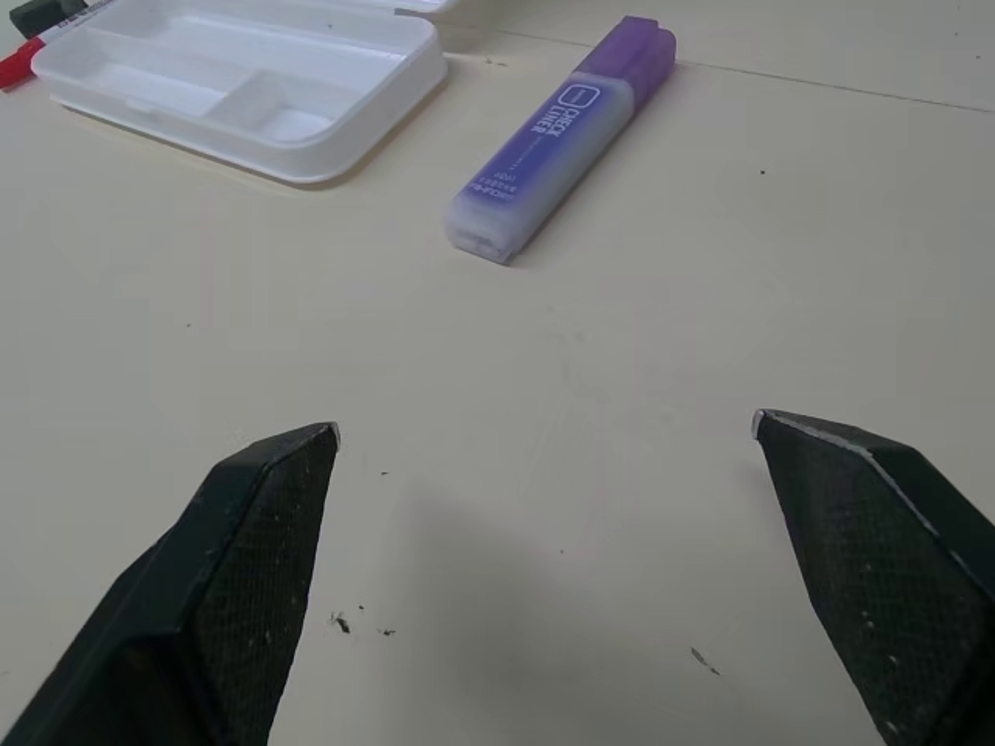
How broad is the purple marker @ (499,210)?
2.5 cm wide.
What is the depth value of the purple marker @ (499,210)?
18.0 cm.
